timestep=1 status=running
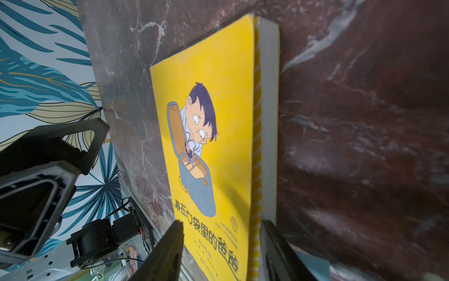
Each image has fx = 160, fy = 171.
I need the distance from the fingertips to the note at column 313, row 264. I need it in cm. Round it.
The gap is 6cm.
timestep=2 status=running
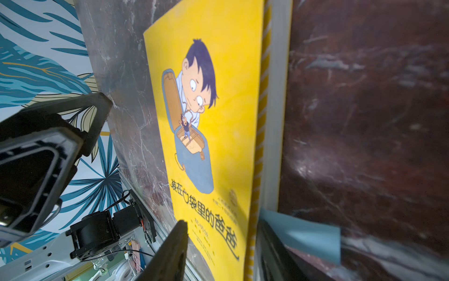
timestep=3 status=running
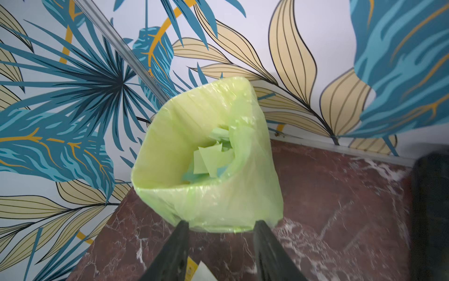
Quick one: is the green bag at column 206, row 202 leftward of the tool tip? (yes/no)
Yes
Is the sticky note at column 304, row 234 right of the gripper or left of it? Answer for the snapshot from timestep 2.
Pretty sure it's right.
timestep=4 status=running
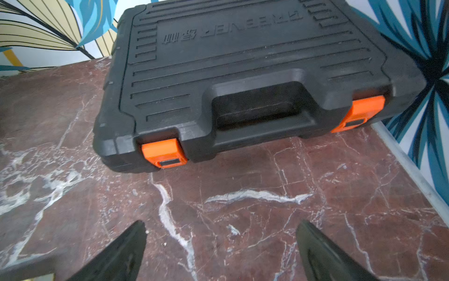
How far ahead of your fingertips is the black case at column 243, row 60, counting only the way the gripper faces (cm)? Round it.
Approximately 15cm.
